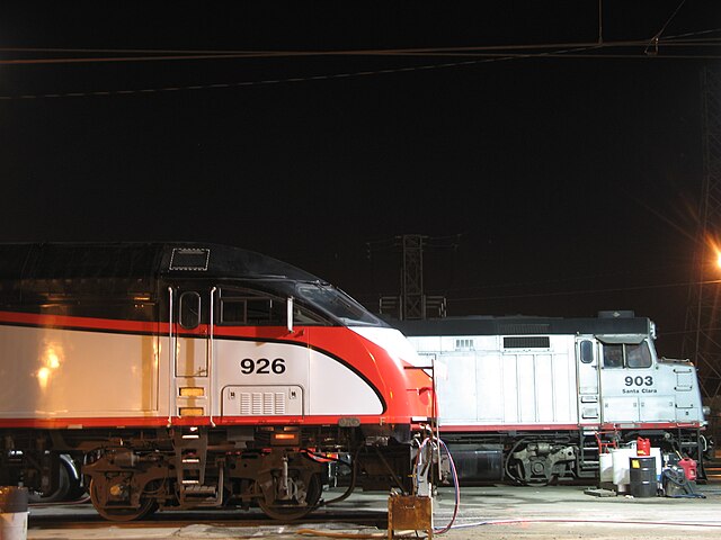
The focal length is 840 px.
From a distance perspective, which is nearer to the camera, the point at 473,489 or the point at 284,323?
the point at 284,323

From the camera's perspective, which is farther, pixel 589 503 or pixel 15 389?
pixel 589 503

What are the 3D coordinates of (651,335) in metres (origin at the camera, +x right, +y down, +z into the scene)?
(6.63, 1.50, 19.22)

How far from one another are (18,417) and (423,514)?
18.7 ft

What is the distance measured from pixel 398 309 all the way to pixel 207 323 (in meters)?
27.6

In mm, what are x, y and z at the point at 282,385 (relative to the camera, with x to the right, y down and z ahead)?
(-1055, 1556, 11367)

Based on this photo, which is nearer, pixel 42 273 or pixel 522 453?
pixel 42 273

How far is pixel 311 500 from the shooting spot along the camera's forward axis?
39.1 ft

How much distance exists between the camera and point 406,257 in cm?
3894

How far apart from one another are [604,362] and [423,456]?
29.5ft

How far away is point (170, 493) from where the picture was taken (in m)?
11.8

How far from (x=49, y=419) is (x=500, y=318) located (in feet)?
36.4

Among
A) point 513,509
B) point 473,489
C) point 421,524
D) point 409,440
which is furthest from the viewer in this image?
point 473,489

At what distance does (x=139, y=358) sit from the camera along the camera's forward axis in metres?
11.4

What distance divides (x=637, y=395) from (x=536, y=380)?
2255 mm

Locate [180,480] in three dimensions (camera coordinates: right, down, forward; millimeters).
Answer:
(-2437, 2865, 11445)

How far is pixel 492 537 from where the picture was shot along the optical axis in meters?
10.5

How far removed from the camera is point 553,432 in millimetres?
18891

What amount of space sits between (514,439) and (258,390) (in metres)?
9.27

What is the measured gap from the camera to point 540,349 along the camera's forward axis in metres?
19.1

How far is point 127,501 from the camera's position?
462 inches

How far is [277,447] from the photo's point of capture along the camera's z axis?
11.6 meters

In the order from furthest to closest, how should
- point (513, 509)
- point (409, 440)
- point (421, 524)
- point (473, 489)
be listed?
point (473, 489), point (513, 509), point (409, 440), point (421, 524)
